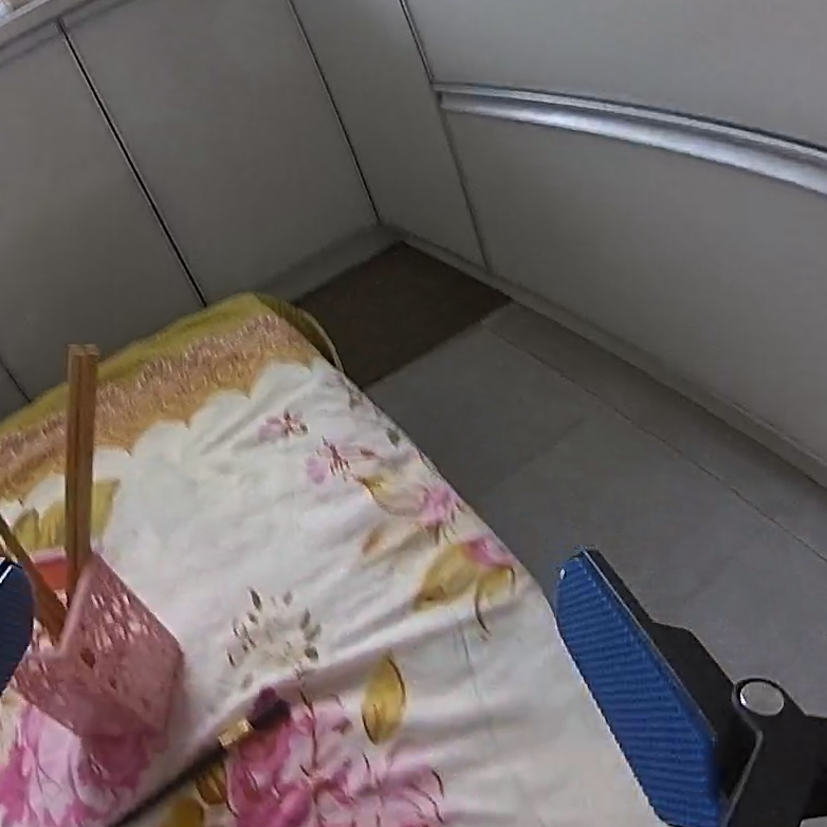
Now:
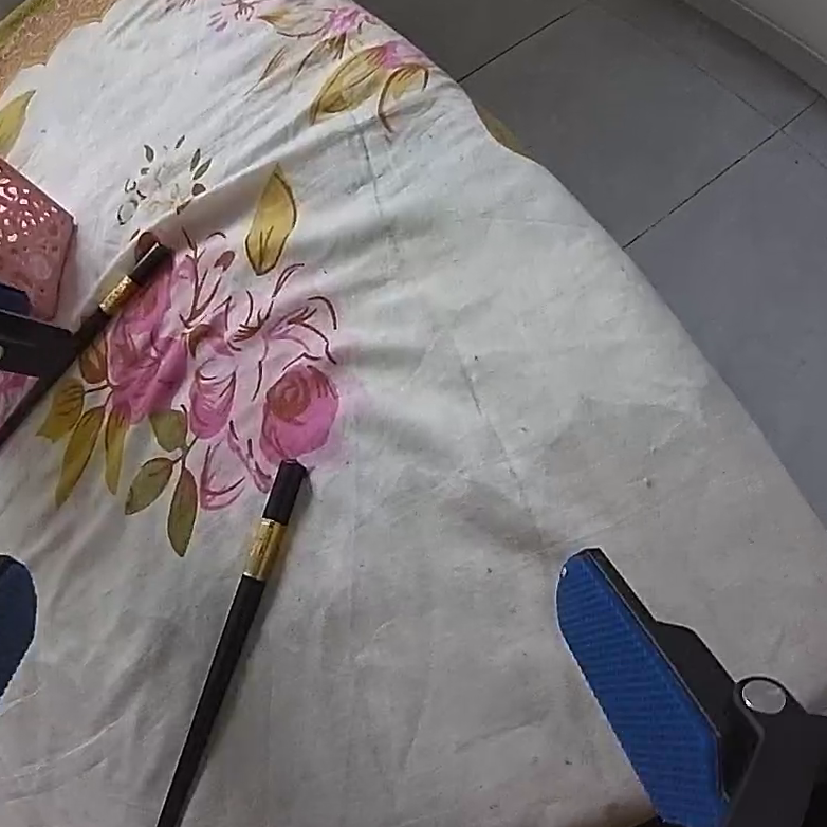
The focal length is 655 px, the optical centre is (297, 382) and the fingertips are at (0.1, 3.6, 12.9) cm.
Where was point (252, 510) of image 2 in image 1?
out of view
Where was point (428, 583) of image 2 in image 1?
out of view
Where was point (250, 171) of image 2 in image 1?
[362, 650]
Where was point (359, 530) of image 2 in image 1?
out of view
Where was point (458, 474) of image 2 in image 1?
out of view
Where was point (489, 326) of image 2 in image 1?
[564, 798]
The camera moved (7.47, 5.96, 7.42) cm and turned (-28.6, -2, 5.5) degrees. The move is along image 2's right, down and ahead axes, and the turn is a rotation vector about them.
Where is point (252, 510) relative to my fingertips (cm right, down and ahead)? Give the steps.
Match in image 1: out of view, so can't triangulate
Depth ≈ 22.3 cm
Right of the camera = (x - centre x) × depth / focal length = (252 - 297) × 22.3 / 655 = -1.5 cm
Down from the camera = (y - centre y) × depth / focal length = (510 - 382) × 22.3 / 655 = 4.4 cm
Offset = (right, down, depth) - fingertips = (-1.5, 4.4, 22.3) - (0.1, 3.6, 12.9) = (-1.6, 0.8, 9.4) cm
Would closing now pinch that exact spot? no
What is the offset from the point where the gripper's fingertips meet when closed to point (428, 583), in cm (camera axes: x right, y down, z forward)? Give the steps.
Match in image 1: out of view, so can't triangulate
Depth ≈ 18.2 cm
Right of the camera ≈ 3.8 cm
Down from the camera ≈ 5.9 cm
Offset = (right, down, depth) - fingertips = (3.8, 5.9, 18.2) - (0.1, 3.6, 12.9) = (3.7, 2.3, 5.3) cm
Would closing now pinch that exact spot? no
